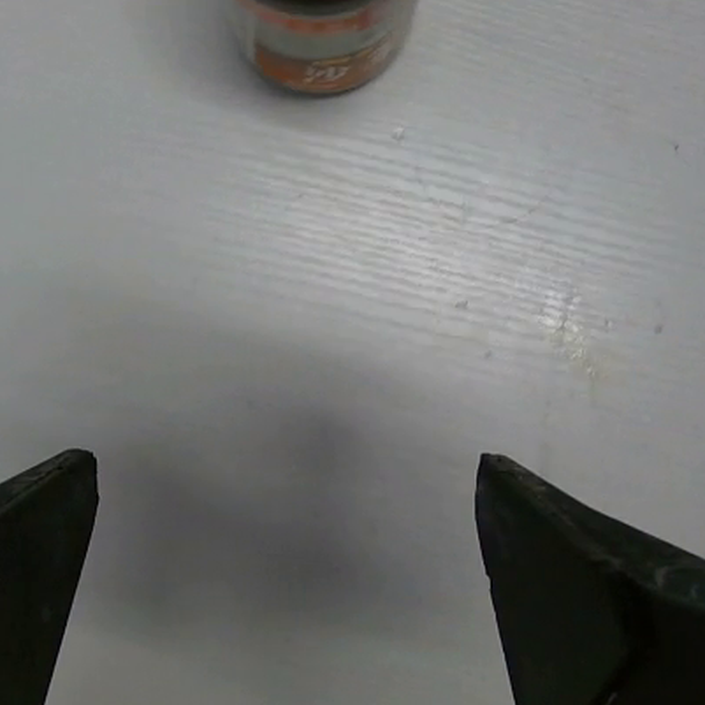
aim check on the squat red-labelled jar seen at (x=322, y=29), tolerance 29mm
no

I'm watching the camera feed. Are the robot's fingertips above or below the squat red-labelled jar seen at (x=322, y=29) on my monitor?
below

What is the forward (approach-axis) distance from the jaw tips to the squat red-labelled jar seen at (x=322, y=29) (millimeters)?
99mm

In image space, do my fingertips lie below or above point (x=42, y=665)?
above

